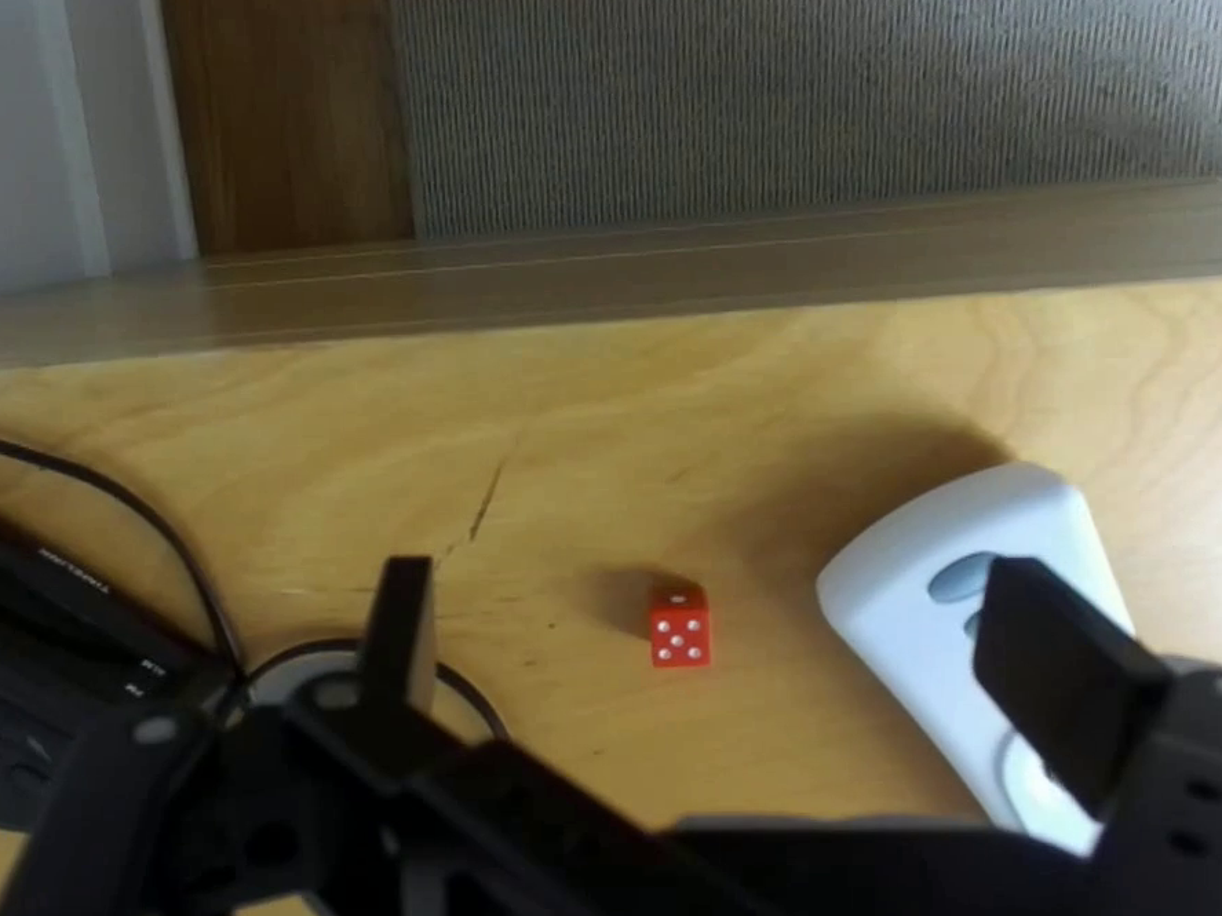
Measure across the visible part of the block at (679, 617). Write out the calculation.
Real size: about 2.2 cm
Edges: (679, 580), (679, 667)
Size in pixels = 667 - 580 = 87 px
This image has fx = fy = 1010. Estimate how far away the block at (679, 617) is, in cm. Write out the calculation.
Distance = focal length * real size / size in pixels = 1010 * 2.2 / 87 = 25.5 cm
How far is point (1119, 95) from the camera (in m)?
0.908
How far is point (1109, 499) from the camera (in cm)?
24.7
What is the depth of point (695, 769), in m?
0.278
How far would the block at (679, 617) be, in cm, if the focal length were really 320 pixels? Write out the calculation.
Distance = focal length * real size / size in pixels = 320 * 2.2 / 87 = 8.1 cm
